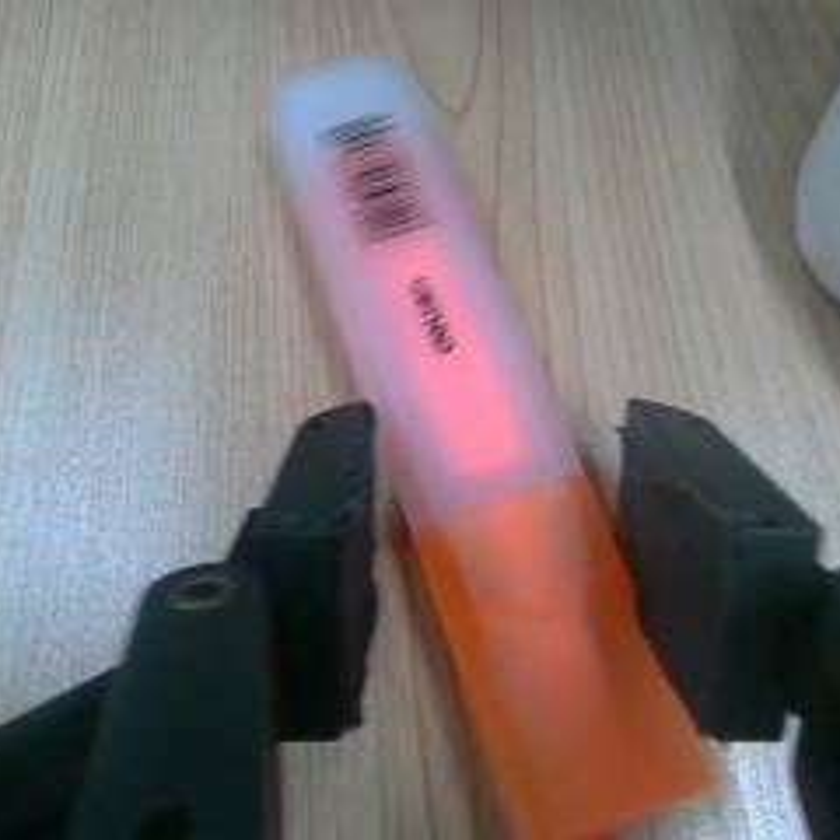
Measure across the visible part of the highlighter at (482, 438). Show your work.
Real span ~ 2.5 cm
Endpoints: (393, 477), (554, 408)
Apparent span = sqrt((554 - 393)**2 + (477 - 408)**2) = 175 px
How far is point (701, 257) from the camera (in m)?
0.13
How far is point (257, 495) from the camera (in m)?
0.11
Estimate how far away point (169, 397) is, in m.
0.12
